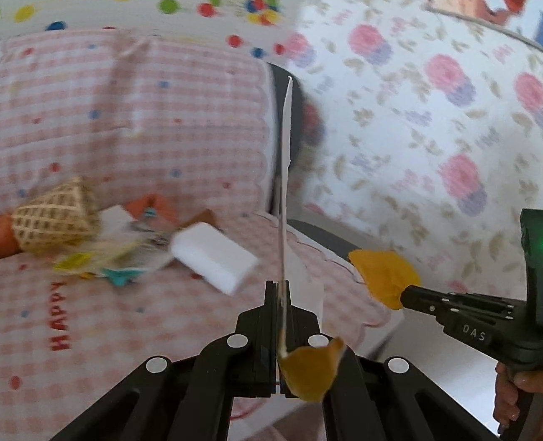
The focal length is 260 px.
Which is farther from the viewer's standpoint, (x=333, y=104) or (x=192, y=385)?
(x=333, y=104)

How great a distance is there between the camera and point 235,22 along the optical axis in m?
0.539

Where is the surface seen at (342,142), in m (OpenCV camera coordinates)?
(0.209, -0.229, 0.715)

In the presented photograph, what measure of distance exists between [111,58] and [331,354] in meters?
0.450

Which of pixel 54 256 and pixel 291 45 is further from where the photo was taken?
pixel 291 45

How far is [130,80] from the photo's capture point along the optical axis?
326 mm

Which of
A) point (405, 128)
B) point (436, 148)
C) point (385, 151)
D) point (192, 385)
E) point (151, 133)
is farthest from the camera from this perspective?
point (385, 151)

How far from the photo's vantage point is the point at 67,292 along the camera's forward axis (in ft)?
0.724

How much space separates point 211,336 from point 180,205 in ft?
0.984

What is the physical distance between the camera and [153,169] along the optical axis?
0.406 m

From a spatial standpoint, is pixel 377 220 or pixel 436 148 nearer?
pixel 436 148

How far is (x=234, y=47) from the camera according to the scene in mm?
587

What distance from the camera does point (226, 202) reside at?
1.742 ft

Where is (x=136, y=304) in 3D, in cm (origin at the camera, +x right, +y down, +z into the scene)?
(-15.0, 9.2, 24.6)

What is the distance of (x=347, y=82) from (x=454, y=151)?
36.4cm

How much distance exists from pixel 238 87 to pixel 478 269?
72.3 centimetres

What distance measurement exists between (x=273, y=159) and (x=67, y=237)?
432mm

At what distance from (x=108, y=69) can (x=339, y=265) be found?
501 mm

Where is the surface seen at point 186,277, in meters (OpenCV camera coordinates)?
(-0.109, 0.073, 0.314)

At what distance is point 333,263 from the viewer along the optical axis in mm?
431

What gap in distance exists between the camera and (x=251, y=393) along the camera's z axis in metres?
0.065

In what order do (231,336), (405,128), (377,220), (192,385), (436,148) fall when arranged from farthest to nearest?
(377,220) > (405,128) > (436,148) > (231,336) > (192,385)

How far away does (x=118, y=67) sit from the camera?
11.74 inches
